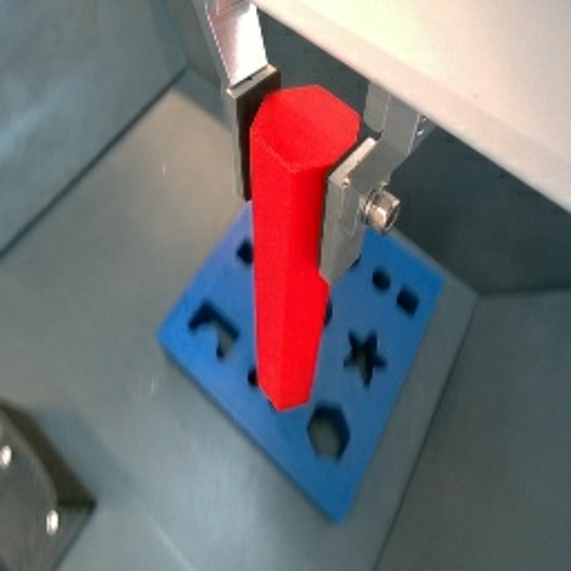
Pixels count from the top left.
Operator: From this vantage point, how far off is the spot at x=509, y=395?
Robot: Roughly 0.342 m.
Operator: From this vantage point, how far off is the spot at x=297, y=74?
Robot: Roughly 0.455 m.
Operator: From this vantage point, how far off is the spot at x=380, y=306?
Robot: Roughly 0.379 m.
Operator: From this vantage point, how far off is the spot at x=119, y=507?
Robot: Roughly 0.352 m.
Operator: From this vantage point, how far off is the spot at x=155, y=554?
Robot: Roughly 0.339 m.
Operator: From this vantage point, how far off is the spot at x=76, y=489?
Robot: Roughly 0.338 m.
